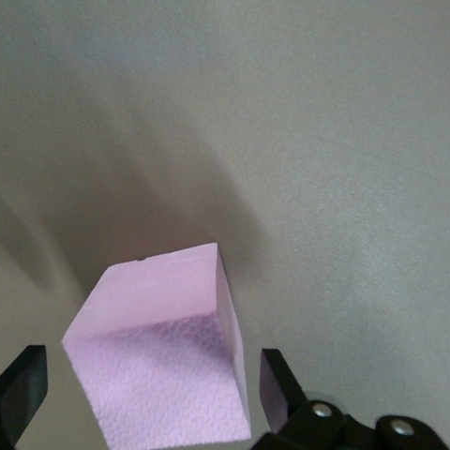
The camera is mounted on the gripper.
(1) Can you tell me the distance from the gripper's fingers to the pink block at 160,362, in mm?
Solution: 46 mm.
